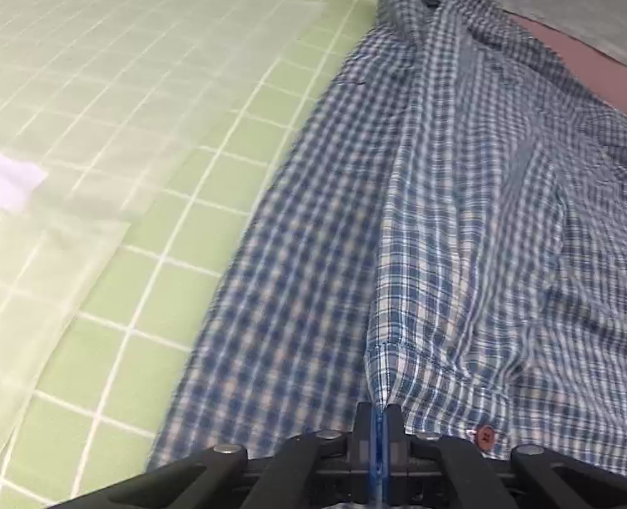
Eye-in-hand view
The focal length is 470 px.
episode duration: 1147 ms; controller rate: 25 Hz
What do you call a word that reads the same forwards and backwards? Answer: A word that reads the same forwards and backwards is called a palindrome.
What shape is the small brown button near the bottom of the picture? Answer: Round
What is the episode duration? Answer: The episode duration is 1147 ms.
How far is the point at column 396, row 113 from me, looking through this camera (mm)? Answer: 337 mm
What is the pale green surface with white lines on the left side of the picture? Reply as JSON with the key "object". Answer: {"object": "gridded mat"}
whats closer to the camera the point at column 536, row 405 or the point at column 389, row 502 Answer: the point at column 389, row 502
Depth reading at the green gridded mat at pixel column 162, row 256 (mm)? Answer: 242 mm
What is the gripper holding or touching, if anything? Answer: The gripper is pinching the edge of a blue and white checked piece of clothing.
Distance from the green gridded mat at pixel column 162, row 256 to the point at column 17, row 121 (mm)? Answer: 175 mm
